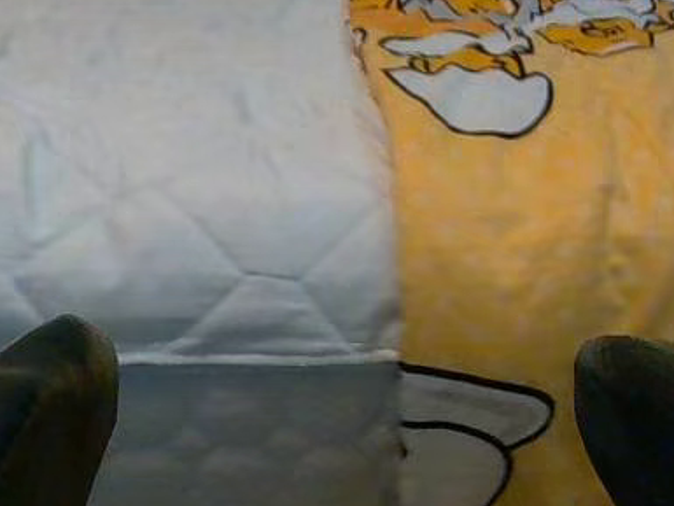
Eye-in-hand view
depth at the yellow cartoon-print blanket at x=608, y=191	18.5 in.
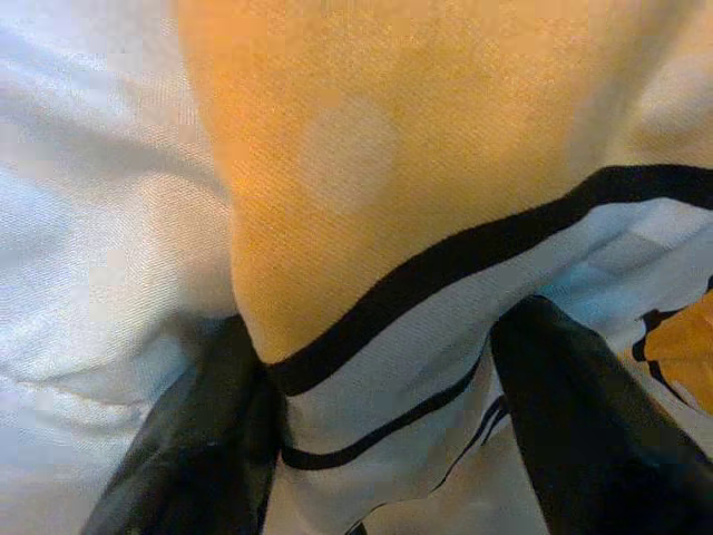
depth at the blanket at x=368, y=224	2.4 in.
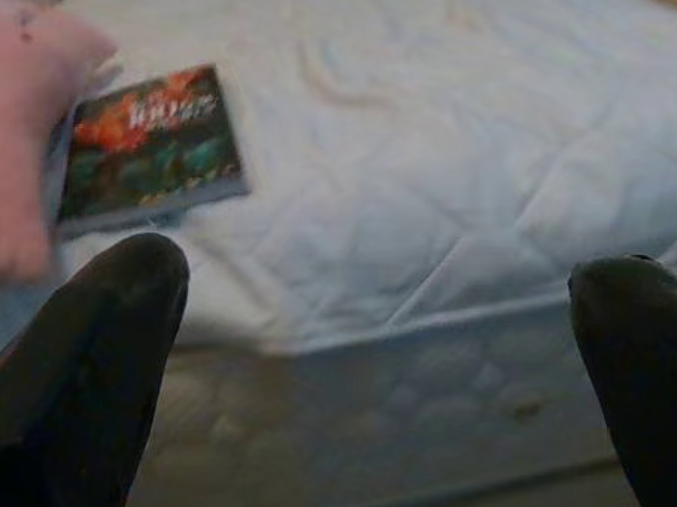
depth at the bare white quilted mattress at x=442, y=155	18.1 in.
